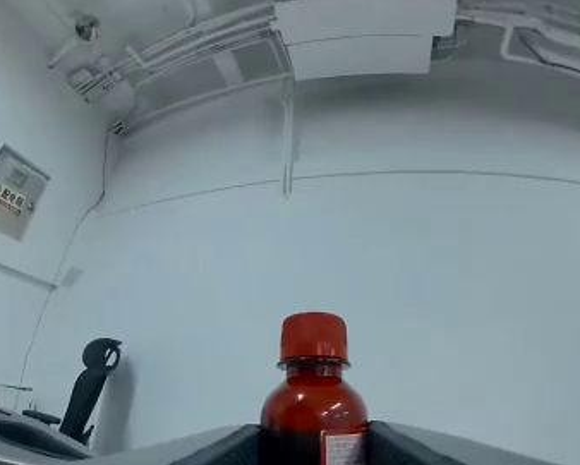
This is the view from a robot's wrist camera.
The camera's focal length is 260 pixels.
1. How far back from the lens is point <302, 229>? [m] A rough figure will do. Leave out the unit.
1.28
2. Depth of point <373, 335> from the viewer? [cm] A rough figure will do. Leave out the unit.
93
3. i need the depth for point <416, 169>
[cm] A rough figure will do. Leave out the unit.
128
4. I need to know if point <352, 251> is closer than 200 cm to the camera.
yes
